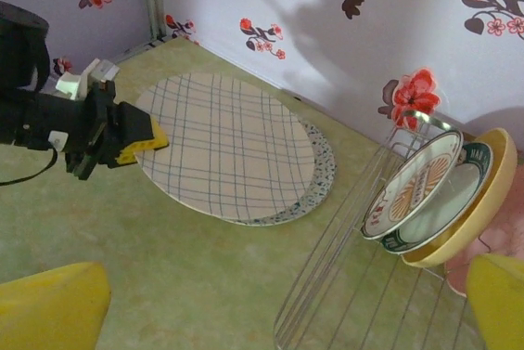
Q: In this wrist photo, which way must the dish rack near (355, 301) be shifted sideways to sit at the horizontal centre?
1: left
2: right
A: 1
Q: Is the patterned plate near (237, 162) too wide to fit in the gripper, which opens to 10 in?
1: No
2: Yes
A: 1
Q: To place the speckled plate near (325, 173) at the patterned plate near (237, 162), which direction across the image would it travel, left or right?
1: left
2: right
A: 1
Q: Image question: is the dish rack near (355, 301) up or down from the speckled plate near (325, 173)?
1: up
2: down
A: 2
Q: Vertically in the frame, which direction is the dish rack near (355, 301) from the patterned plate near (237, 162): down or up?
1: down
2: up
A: 1
